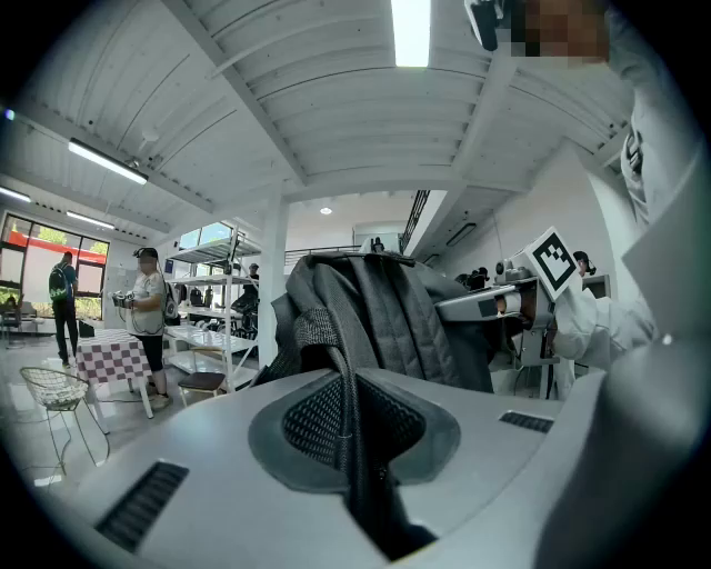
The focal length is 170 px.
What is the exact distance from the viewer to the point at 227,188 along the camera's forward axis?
204.5cm

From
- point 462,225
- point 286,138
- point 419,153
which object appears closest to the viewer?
point 286,138

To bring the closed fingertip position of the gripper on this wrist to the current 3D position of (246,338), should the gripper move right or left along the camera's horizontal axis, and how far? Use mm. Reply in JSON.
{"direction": "left", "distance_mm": 1690}

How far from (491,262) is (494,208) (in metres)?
1.068

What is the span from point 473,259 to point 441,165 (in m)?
2.588

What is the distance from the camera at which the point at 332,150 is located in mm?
1633

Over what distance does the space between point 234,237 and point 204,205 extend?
166.3 cm

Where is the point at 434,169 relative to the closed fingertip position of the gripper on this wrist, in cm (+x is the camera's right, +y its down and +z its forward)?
(104.3, -152.1, 166.9)

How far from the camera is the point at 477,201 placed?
2391 mm

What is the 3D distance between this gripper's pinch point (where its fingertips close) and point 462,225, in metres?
4.234

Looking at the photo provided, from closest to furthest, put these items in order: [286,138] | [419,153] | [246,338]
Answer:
[286,138], [419,153], [246,338]

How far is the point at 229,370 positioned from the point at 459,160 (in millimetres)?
3512

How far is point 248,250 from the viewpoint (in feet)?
6.856

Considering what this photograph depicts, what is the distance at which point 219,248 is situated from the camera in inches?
72.73

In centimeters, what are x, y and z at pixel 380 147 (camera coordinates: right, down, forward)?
(31.3, -155.0, 157.9)

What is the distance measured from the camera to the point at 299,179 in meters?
1.854

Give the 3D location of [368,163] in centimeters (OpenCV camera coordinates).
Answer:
(19.5, -151.8, 185.2)

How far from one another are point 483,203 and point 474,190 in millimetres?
505

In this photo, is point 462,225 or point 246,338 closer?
point 246,338

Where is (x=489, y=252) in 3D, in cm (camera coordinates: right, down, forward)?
(277.0, -63.0, 282.7)

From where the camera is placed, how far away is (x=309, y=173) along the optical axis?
6.559 ft

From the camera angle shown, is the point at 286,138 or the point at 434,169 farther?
the point at 434,169

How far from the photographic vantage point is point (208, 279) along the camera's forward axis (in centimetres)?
161.7

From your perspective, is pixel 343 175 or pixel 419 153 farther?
pixel 343 175

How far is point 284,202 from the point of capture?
214.1 cm

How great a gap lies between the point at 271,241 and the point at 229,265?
0.627m
